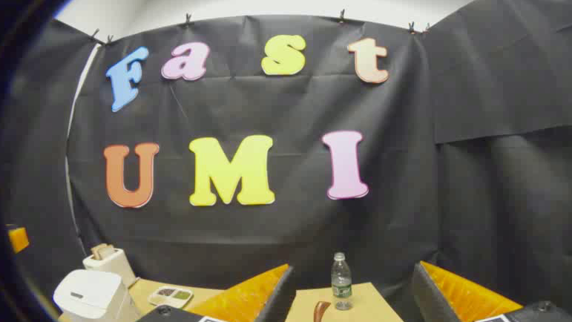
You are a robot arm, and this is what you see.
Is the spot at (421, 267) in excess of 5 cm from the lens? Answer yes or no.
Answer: yes
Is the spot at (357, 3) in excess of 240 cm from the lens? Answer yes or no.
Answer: no
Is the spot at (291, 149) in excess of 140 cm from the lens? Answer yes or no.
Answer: no
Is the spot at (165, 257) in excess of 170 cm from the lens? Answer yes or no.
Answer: no
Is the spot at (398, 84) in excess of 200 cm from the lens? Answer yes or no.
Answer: no
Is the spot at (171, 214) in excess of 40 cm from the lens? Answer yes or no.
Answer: yes
